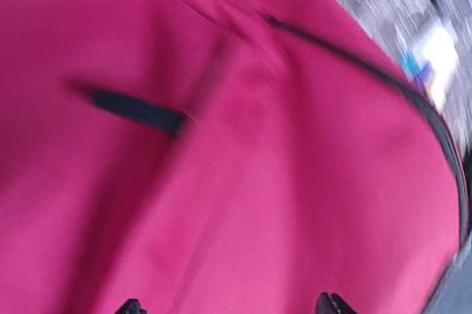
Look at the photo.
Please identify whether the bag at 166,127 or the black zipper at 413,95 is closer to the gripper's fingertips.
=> The bag
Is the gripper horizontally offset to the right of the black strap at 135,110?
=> Yes
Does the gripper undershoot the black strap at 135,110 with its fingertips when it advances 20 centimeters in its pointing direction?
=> No
